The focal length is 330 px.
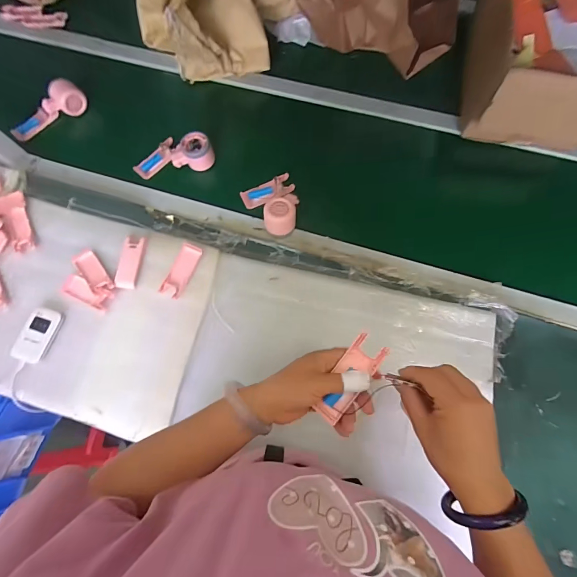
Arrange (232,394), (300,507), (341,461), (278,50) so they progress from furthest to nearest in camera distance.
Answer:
(278,50), (341,461), (232,394), (300,507)

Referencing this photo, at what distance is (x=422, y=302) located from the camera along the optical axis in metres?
0.572

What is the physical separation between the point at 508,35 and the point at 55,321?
0.922 metres

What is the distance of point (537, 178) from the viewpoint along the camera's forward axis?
0.742 metres

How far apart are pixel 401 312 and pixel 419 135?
1.788ft

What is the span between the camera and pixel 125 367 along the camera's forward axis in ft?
1.877

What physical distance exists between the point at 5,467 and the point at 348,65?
1.211 metres

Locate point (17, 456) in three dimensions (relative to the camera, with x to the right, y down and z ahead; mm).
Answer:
(-606, 375, 737)

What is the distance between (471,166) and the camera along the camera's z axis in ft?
2.709

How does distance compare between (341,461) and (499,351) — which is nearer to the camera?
(341,461)

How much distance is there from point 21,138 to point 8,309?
39.8 cm

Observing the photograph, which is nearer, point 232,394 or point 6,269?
point 232,394

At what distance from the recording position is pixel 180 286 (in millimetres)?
603

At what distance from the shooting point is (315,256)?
61.4 centimetres

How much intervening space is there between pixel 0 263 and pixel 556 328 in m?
1.024

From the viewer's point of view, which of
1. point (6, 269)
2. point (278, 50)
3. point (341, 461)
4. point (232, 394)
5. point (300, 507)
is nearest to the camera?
point (300, 507)

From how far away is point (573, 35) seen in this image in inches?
22.88

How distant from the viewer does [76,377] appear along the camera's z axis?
1.894 ft

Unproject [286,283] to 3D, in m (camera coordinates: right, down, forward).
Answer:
(-0.005, -0.009, 0.609)

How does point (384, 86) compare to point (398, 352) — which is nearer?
point (398, 352)

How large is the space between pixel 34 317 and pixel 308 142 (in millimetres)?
760

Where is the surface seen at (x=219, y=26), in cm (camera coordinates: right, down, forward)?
(-14.1, -53.6, 67.6)

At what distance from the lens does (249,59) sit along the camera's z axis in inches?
28.46
